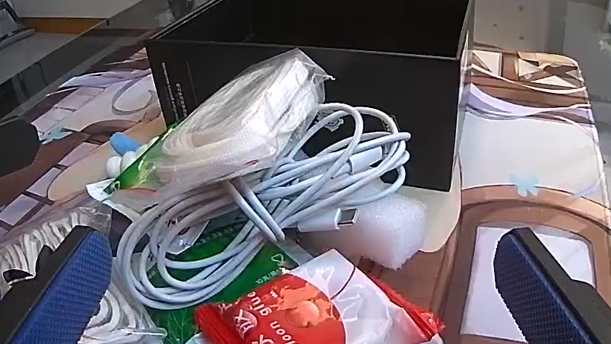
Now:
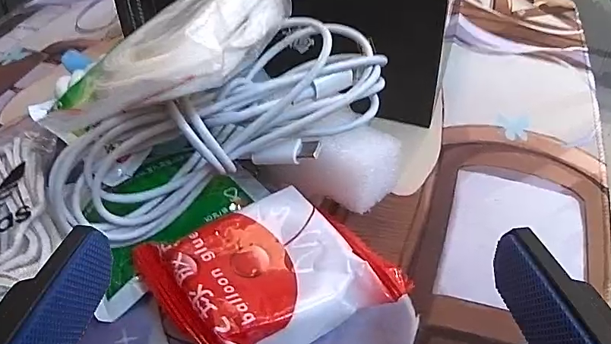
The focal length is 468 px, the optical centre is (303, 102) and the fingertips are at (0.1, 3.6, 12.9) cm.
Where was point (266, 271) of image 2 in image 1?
[316, 322]
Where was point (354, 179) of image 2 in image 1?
[387, 240]
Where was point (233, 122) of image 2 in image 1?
[280, 197]
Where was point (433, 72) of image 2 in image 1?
[450, 142]
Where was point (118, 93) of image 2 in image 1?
[184, 176]
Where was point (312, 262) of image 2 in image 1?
[356, 312]
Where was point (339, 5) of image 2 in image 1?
[363, 87]
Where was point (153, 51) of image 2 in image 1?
[210, 138]
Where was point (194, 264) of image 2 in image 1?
[254, 318]
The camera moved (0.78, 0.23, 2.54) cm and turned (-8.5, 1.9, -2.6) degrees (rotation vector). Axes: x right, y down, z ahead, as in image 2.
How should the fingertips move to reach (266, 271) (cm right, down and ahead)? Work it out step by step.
In image 1: (316, 322)
Lens distortion: too large to triangulate
Depth by eye ≈ 13.1 cm
Right of the camera ≈ -1.1 cm
Down from the camera ≈ 5.0 cm
From the fingertips = (right, down, depth) - fingertips = (-1.1, 5.0, 13.1) - (0.1, 3.6, 12.9) = (-1.2, 1.4, 0.2) cm
Would closing now pinch that exact spot? maybe
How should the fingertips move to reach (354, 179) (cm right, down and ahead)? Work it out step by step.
In image 1: (387, 240)
Lens distortion: too large to triangulate
Depth by eye ≈ 15.1 cm
Right of the camera = (x - centre x) * depth / focal length = (354 - 303) * 15.1 / 468 = 1.6 cm
Down from the camera = (y - centre y) * depth / focal length = (179 - 102) * 15.1 / 468 = 2.5 cm
From the fingertips = (right, down, depth) - fingertips = (1.6, 2.5, 15.1) - (0.1, 3.6, 12.9) = (1.5, -1.1, 2.2) cm
Would closing now pinch that exact spot? no
